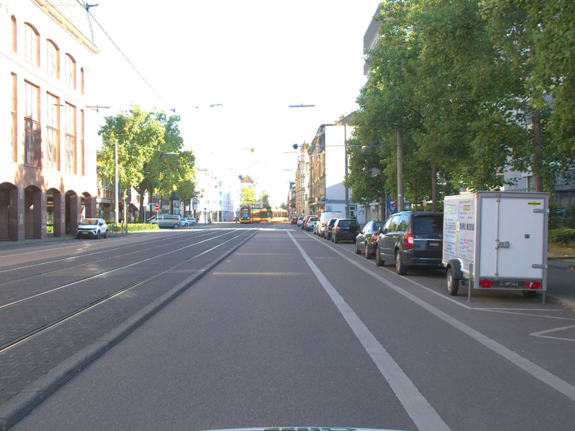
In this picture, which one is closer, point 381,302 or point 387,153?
point 381,302

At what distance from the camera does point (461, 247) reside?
40.4ft

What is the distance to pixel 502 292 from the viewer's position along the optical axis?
10.7 meters

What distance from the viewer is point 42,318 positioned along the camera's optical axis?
27.6ft

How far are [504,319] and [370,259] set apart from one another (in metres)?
13.0

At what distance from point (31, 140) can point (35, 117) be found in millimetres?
1771

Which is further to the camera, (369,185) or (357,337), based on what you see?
(369,185)

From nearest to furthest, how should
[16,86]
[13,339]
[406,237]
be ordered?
[13,339] → [406,237] → [16,86]

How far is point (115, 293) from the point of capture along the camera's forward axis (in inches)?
443

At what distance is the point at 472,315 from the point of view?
9.44 meters

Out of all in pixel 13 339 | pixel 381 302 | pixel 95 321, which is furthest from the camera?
pixel 381 302

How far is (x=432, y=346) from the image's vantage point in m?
7.08

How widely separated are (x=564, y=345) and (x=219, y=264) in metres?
12.5

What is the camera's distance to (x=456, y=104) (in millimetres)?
25707

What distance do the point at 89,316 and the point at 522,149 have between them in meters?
16.4

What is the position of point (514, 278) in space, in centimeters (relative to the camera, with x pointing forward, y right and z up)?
(1121, 436, -115)

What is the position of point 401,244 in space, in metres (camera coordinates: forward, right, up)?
(15.96, 3.14, -0.75)

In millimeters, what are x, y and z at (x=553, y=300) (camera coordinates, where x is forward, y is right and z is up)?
(11453, 5218, -1582)

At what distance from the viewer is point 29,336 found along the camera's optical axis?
7240mm

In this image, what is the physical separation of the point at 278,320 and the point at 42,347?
11.2 ft

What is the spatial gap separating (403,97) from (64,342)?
95.9 ft

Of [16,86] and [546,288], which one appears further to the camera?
[16,86]

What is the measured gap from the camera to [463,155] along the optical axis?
91.6 feet
